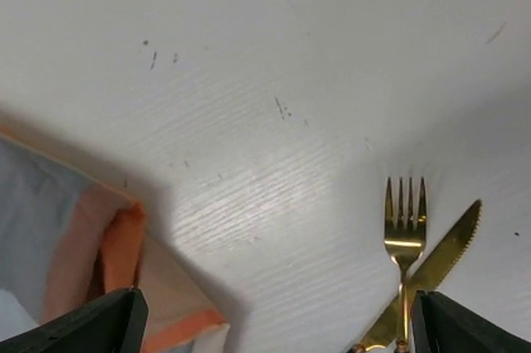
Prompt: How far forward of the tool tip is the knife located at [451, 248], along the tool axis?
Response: 3.9 inches.

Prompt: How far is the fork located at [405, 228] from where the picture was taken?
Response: 11.4 inches.

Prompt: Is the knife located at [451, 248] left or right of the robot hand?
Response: Right.

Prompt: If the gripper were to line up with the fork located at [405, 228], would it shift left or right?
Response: Right.

